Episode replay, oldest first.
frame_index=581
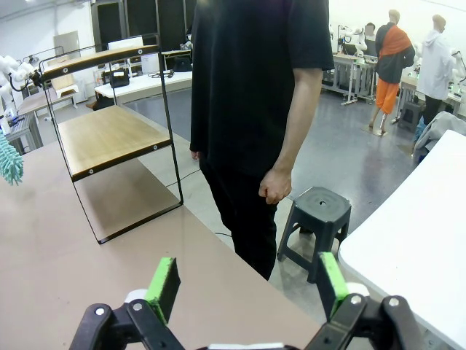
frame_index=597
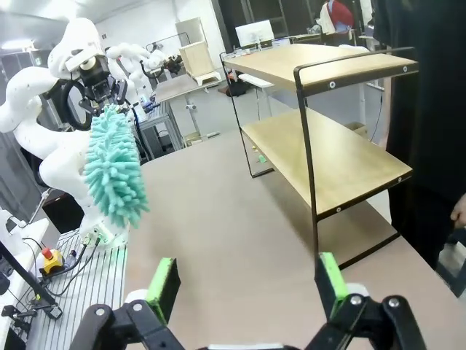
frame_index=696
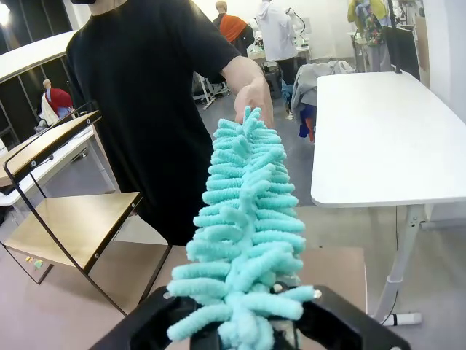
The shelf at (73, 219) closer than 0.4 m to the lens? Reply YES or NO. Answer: NO.
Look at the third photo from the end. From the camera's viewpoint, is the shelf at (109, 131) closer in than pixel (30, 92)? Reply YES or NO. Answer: YES.
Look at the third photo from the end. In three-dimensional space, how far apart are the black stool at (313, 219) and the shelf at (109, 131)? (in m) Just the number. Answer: 0.972
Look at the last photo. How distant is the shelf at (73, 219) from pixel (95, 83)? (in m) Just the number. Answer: 0.349
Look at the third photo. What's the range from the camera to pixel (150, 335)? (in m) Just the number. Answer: 0.083
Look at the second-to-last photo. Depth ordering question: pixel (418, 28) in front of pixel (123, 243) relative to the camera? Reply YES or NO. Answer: YES.
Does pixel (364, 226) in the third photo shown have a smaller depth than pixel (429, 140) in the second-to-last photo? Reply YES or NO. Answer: NO.
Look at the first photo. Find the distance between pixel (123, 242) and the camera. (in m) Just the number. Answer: 0.488
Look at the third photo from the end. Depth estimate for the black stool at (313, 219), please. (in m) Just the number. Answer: 1.198
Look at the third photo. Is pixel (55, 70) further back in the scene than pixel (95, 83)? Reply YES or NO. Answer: YES.
